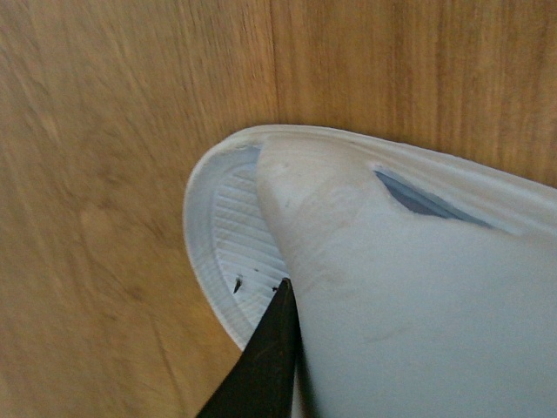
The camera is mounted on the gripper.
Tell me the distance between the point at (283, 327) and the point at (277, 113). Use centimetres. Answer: 8.1
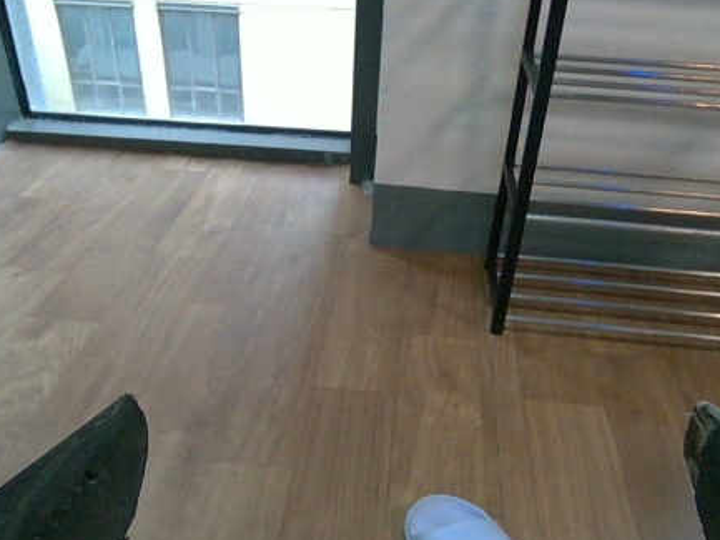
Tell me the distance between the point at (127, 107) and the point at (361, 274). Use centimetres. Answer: 92.5
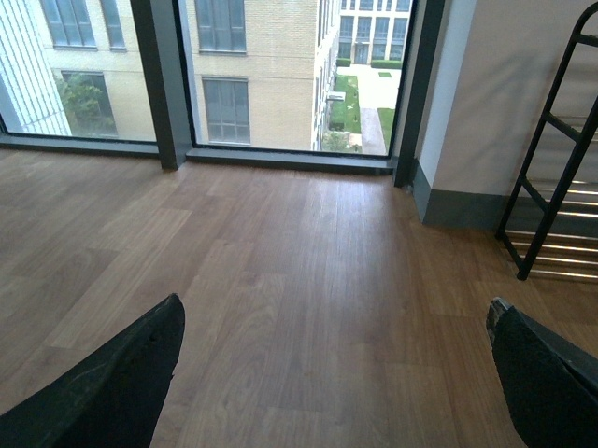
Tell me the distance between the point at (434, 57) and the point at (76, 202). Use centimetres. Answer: 121.7
